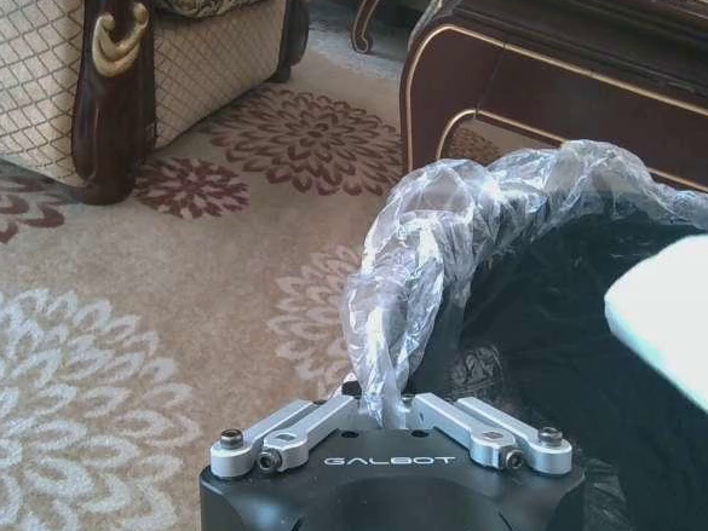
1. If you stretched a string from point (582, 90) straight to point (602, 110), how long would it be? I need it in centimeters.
Looks like 4.0 centimeters.
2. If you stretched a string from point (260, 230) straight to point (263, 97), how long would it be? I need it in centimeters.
Looks like 63.2 centimeters.
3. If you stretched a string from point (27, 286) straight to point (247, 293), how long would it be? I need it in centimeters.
Looks like 30.0 centimeters.
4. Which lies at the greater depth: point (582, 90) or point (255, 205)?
The farther one is point (255, 205).
